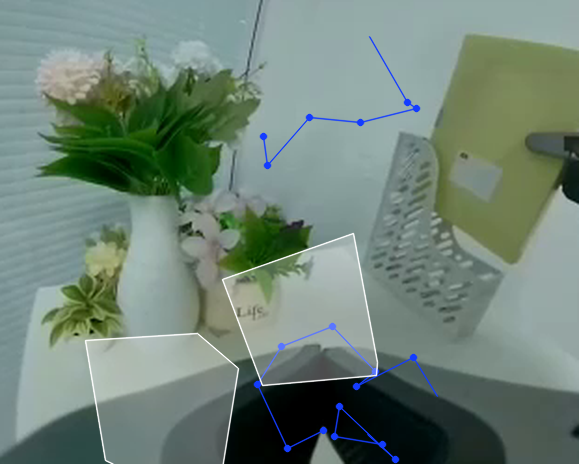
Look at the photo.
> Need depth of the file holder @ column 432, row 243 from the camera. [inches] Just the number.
18.2
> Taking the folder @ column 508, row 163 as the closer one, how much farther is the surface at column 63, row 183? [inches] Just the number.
5.9
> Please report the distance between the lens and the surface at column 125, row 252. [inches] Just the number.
15.2
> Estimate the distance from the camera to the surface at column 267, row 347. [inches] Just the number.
14.7
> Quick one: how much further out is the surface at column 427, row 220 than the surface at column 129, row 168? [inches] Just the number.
9.4
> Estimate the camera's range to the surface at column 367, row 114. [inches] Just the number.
33.6
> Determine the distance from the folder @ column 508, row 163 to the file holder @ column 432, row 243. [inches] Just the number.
7.5
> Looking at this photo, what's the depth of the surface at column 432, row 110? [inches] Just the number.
29.4
